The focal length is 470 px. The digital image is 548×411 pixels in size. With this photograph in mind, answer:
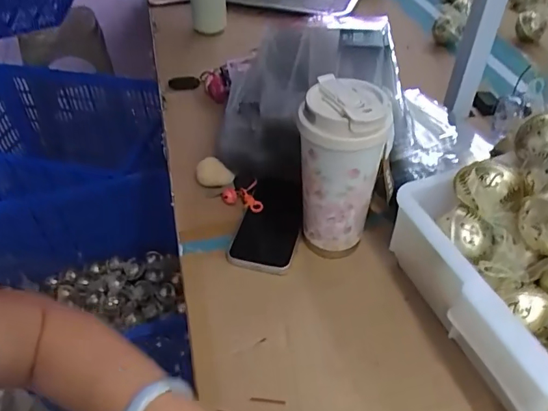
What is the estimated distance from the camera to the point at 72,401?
0.378 metres

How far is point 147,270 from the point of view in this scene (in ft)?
4.145

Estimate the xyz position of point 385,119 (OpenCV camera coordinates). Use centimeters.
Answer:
(9.8, -7.5, 41.2)

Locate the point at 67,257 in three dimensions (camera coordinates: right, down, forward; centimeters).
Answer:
(-55.6, 14.1, 126.8)

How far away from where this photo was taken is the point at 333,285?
0.509 metres

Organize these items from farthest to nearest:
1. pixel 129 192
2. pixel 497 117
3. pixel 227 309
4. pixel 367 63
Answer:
pixel 129 192 → pixel 497 117 → pixel 367 63 → pixel 227 309

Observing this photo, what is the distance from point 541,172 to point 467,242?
93 mm

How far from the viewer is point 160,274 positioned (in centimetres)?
126.3

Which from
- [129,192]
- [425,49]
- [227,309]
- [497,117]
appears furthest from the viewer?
[129,192]

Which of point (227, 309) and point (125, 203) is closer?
point (227, 309)

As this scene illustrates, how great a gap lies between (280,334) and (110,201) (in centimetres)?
84.1

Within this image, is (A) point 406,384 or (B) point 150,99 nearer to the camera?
(A) point 406,384

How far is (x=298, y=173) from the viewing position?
58.8 cm

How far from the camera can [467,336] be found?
1.265ft

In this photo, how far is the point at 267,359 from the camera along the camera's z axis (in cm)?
44.4

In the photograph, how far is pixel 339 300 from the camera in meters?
0.497

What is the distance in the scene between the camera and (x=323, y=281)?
511 millimetres

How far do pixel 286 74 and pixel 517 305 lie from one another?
0.505m

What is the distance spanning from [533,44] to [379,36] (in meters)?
0.501

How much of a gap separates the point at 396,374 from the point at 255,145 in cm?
31.2

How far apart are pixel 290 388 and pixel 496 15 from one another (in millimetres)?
541

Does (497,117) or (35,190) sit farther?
(35,190)

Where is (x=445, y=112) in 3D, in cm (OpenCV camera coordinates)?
(26.6, -14.4, 72.9)
